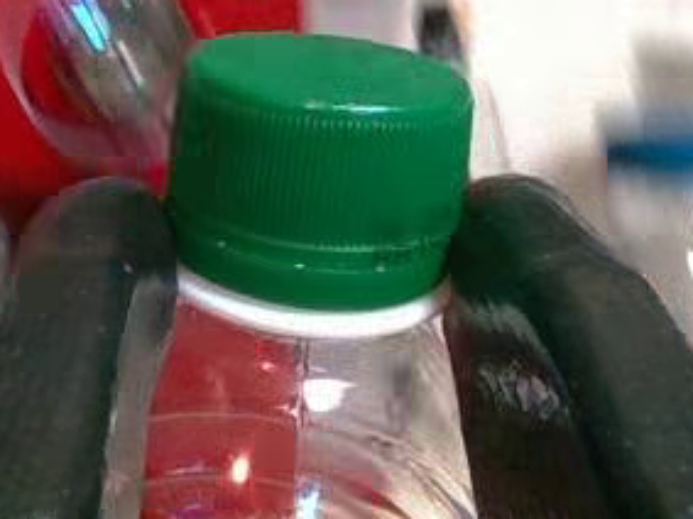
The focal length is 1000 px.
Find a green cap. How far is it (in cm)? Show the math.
Pixel: (319, 165)
Edges: (175, 157), (462, 189)
Size in the image = √((462 − 175)² + (189 − 157)²) = 289 px
Real size ≈ 2.6 cm
Distance = focal length × real size ÷ size in the image = 1000 × 2.6 ÷ 289 = 9.0 cm
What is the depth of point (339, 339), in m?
0.090
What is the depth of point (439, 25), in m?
0.562
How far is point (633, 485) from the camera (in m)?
0.059
